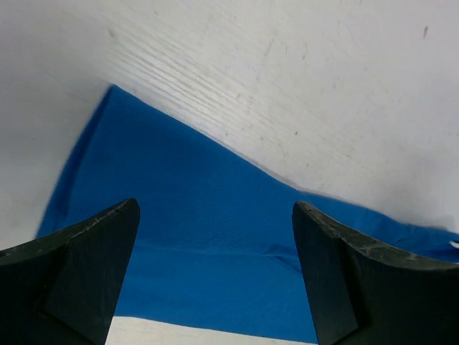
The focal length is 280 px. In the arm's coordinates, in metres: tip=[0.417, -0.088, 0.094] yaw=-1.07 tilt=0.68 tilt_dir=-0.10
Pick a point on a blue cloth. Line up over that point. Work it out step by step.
Blue cloth: pixel (214, 265)
Going straight down, the gripper lands at: (176, 166)
Offset right in the image ≈ 0.030 m
Offset up in the image ≈ -0.100 m
Image right, in the arm's axes = (cos(yaw), sin(yaw)) = (cos(-1.07), sin(-1.07)) = (0.480, -0.877)
Image up, in the arm's axes = (-sin(yaw), cos(yaw)) = (0.877, 0.480)
Move = offset right × image right + offset up × image up = 0.030 × (0.480, -0.877) + (-0.100) × (0.877, 0.480) = (-0.073, -0.074) m
Target = tip + move = (0.417, -0.088) + (-0.073, -0.074) = (0.344, -0.162) m
Length of the move = √((-0.073)² + (-0.074)²) = 0.104 m
Lined up before moving (within 0.02 m)? 0.104 ≥ 0.02, so no
